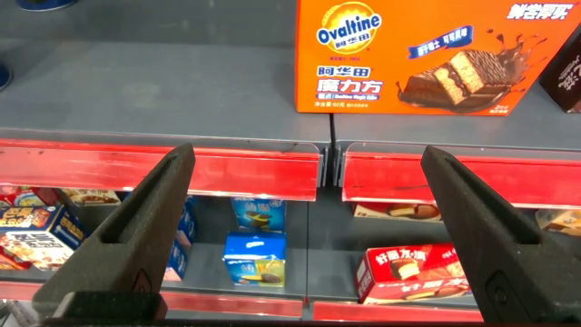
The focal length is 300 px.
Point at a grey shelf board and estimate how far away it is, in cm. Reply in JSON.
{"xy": [118, 92], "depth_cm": 27.2}
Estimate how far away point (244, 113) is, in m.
0.25
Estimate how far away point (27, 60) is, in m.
0.31
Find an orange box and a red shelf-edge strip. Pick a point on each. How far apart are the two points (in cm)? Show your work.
Orange box: pixel (424, 57), depth ≈ 20.9 cm
Red shelf-edge strip: pixel (333, 312), depth ≈ 55.1 cm
Offset in the image plane ≈ 35.4 cm
Depth offset = 55.1 − 20.9 = 34.2 cm
Total distance = √(offset in the image plane² + depth offset²) = √(35.4² + 34.2²) = 49.2 cm
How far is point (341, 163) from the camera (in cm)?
23.2
